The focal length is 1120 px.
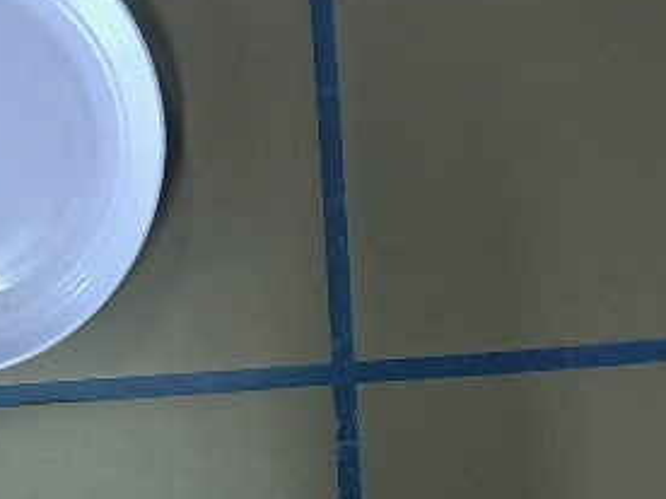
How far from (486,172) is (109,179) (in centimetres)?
16.2

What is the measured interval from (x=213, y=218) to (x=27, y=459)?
0.14 metres

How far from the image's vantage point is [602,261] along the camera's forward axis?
499 mm

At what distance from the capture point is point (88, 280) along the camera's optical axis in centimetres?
46.6

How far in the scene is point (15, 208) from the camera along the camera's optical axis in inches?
18.73

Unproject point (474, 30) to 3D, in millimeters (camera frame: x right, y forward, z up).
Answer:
(59, 493, 93)

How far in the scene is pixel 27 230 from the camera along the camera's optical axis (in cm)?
47.6

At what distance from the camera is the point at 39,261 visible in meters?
0.48

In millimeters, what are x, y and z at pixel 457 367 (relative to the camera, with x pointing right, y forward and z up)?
(54, 495, -52)

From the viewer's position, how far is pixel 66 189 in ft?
1.57

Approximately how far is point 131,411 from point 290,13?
0.18 meters

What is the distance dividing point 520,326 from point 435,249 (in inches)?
1.97

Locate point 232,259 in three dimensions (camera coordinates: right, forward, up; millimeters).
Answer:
(-44, 486, -4)

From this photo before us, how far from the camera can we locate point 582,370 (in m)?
0.50

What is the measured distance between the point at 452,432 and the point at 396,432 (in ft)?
0.08

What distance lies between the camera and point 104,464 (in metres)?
0.48

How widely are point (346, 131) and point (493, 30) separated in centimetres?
7.5

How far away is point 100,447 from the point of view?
19.01 inches

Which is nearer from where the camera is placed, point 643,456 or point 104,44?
point 104,44
